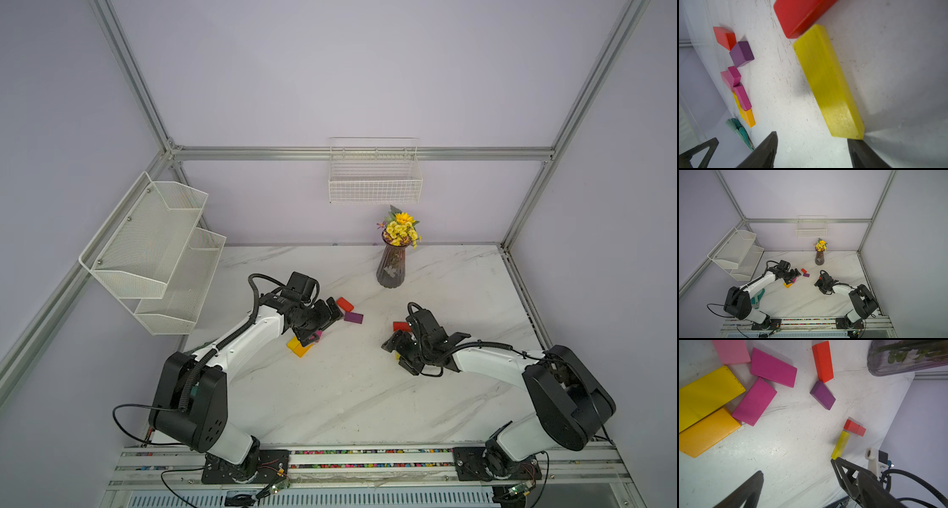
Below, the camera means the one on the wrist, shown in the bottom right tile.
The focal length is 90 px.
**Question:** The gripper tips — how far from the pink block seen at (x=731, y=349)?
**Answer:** 151mm

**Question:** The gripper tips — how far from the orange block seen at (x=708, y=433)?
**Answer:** 130mm

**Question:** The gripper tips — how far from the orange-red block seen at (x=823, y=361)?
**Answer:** 169mm

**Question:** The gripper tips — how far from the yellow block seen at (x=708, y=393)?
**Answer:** 138mm

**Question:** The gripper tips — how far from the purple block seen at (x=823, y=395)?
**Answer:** 141mm

